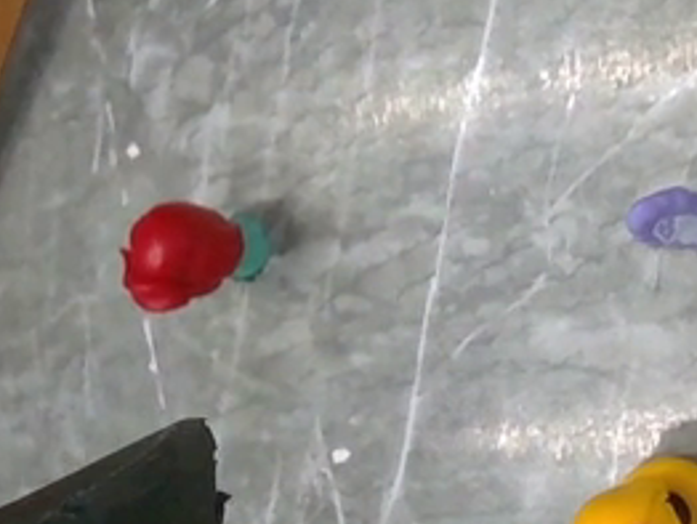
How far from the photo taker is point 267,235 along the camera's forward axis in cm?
39.4

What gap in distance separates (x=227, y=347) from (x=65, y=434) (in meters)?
0.104

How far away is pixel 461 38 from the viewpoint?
0.338 metres

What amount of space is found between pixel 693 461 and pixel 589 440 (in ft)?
0.127

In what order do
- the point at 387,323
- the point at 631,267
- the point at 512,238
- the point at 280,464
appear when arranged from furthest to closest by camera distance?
1. the point at 280,464
2. the point at 387,323
3. the point at 512,238
4. the point at 631,267

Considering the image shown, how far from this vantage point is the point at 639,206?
22.8 centimetres

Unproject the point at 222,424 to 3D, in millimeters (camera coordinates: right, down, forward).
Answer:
(-48, 64, 421)

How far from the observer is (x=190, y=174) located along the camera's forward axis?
41.2 cm

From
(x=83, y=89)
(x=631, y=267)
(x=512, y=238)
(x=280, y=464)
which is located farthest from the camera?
(x=83, y=89)

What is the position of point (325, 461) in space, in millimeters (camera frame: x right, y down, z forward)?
(-8, 74, 394)

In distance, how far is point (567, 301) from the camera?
32.8 cm

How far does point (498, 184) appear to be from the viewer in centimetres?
33.7

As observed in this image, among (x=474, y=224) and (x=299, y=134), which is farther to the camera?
(x=299, y=134)

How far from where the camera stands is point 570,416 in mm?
332

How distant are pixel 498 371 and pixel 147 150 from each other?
166 millimetres

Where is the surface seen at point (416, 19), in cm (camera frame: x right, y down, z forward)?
(2.3, -7.9, 34.6)

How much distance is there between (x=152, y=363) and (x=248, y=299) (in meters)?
0.059

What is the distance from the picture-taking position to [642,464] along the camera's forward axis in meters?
0.319

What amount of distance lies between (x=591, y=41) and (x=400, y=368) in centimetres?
13.1

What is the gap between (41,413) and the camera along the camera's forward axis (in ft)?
1.576

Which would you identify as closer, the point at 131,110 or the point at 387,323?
the point at 387,323

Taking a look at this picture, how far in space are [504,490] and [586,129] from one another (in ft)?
0.411

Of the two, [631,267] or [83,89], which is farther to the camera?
[83,89]
